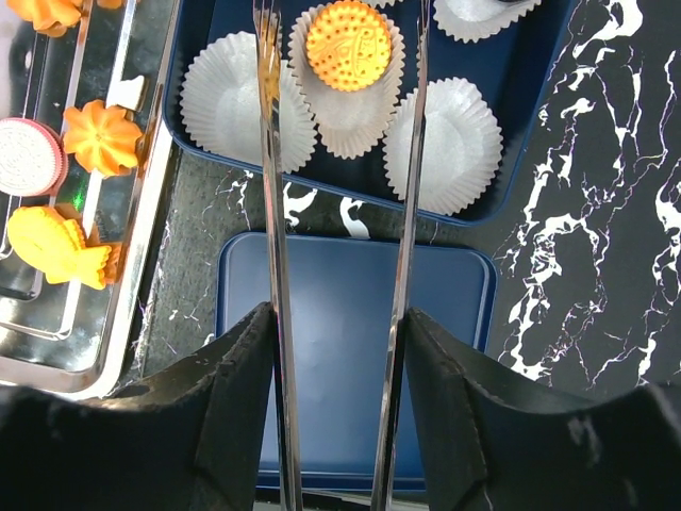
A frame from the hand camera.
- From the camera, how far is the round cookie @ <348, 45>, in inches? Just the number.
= 9
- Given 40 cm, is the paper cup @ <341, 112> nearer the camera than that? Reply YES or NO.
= YES
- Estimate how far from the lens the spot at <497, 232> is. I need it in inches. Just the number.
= 11
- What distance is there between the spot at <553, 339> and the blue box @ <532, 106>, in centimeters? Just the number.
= 17
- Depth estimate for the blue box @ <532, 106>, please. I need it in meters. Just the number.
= 0.22
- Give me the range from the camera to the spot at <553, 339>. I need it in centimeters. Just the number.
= 30
